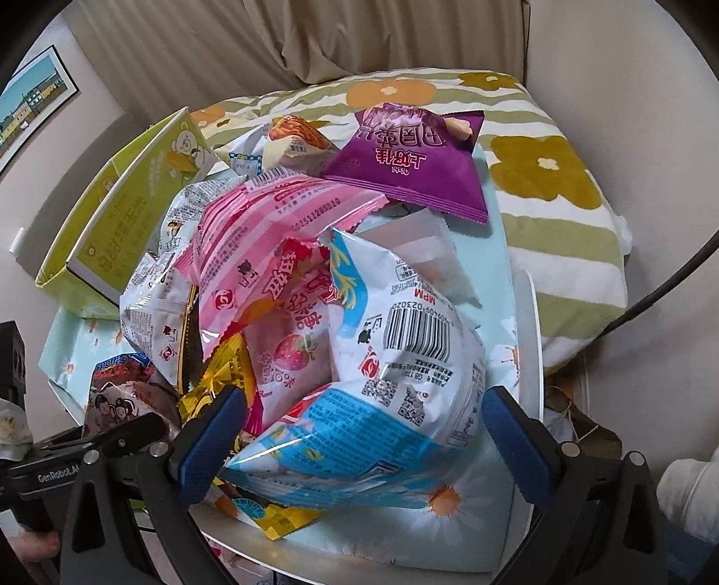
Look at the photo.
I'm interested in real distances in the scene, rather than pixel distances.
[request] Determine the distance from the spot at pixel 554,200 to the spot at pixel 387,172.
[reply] 40.8 centimetres
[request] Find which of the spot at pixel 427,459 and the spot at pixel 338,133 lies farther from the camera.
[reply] The spot at pixel 338,133
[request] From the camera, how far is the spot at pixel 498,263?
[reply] 18.4 centimetres
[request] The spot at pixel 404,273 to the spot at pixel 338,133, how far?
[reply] 67.8 centimetres
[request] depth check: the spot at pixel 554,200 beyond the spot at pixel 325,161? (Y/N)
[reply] Y
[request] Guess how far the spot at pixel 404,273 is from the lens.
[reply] 11.0 centimetres
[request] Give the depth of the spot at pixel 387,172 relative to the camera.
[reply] 20.1 centimetres
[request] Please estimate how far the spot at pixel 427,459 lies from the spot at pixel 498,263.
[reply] 14.7 centimetres
